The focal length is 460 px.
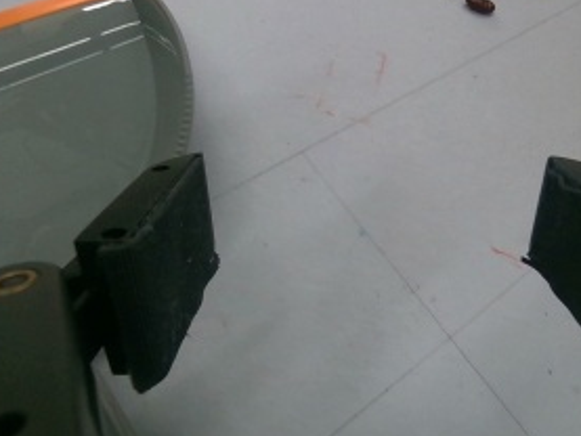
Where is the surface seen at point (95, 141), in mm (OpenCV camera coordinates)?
(-75, -30, 187)

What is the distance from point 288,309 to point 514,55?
0.548 feet

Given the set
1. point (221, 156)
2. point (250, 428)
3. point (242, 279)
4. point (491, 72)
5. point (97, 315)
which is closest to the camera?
point (97, 315)

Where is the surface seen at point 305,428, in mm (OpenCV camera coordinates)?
(5, 66, 142)

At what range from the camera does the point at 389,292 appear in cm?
16.2

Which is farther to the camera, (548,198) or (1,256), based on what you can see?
(1,256)

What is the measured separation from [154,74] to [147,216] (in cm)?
13.7

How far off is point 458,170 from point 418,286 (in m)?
0.06

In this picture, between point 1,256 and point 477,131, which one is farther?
point 477,131

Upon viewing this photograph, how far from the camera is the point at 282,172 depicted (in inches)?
7.24

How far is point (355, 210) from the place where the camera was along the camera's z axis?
0.18 meters

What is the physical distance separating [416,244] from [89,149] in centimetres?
13.1

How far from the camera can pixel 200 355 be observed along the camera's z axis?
152 mm

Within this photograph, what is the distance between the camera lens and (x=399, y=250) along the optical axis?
0.17 metres

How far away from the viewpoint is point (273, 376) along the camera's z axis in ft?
0.49

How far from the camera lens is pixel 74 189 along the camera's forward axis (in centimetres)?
17.8

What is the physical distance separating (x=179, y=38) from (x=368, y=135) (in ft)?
0.28

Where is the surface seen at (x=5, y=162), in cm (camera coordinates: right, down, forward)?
(-10.4, -2.0, 18.2)

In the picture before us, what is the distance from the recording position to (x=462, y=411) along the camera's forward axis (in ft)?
0.47

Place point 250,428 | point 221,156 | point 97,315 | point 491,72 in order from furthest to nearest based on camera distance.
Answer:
point 491,72 > point 221,156 > point 250,428 > point 97,315

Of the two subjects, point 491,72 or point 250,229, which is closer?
point 250,229

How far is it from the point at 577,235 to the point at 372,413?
0.09m

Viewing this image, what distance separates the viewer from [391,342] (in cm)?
15.4
